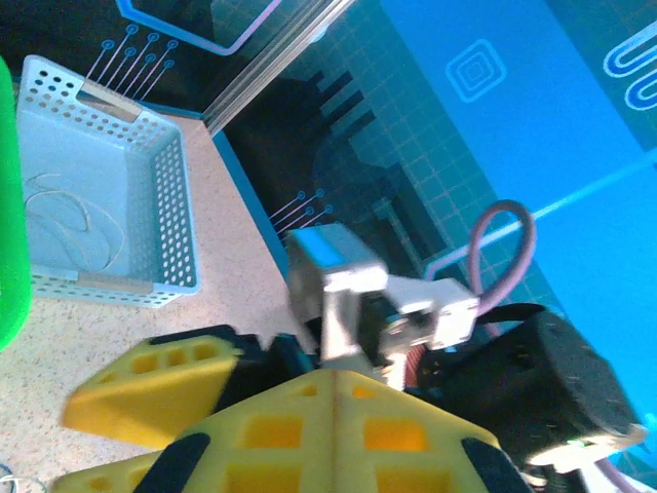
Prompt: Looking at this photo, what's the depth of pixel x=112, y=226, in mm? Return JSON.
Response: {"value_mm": 542}

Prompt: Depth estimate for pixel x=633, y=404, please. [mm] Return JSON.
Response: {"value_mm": 588}

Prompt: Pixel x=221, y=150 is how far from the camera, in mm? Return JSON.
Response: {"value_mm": 850}

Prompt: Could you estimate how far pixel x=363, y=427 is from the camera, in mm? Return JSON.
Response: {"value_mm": 69}

